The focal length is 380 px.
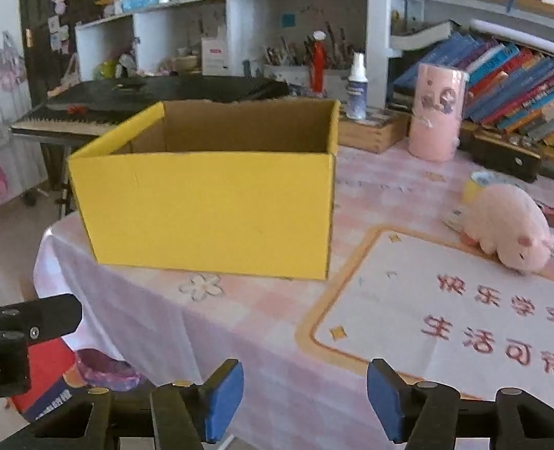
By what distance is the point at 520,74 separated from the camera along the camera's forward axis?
0.617 m

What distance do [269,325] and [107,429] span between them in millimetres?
233

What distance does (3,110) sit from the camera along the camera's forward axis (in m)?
1.954

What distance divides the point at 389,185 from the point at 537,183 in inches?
11.61

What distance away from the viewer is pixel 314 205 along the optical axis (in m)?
0.300

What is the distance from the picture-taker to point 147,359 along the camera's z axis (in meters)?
0.422

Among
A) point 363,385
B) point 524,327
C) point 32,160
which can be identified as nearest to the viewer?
point 363,385

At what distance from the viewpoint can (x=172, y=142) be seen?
51.7cm

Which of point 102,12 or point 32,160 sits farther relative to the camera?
point 32,160

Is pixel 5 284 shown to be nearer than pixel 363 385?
No

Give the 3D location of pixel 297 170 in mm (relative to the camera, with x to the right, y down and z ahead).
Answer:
(15, -41, 287)

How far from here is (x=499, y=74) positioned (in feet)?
2.102

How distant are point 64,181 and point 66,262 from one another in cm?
103.5

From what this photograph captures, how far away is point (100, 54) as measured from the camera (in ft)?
4.418

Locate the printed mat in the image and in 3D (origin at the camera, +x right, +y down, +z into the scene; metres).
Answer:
[497,346], at (0.177, 0.093, 0.262)

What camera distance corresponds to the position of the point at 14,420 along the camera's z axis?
92.4 cm

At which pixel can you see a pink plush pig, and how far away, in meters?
[509,229], 0.329 meters

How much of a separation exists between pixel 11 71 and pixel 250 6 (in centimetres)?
194.6

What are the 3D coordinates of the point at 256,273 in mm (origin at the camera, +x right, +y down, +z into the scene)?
(-18, 43, 344)
